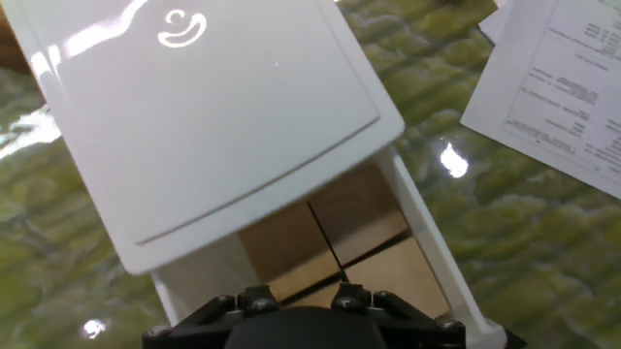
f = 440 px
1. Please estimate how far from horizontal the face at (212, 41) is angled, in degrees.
1 deg
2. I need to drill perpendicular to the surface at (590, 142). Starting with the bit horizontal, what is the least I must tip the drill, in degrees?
90 deg
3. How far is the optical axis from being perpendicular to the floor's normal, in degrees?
81 deg
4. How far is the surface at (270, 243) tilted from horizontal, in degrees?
5 deg
